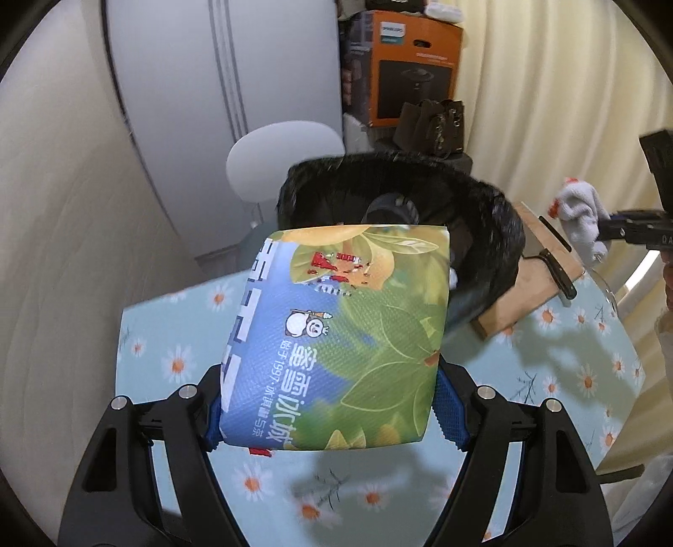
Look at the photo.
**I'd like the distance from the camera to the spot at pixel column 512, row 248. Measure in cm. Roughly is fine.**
19 centimetres

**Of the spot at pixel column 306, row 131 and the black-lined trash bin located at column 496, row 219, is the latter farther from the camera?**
no

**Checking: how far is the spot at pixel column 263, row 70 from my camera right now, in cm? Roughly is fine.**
82 centimetres

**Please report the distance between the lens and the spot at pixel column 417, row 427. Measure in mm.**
80 millimetres

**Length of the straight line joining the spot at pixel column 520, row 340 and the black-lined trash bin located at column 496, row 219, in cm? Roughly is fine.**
23 centimetres

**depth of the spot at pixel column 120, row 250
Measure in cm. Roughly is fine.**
46 centimetres

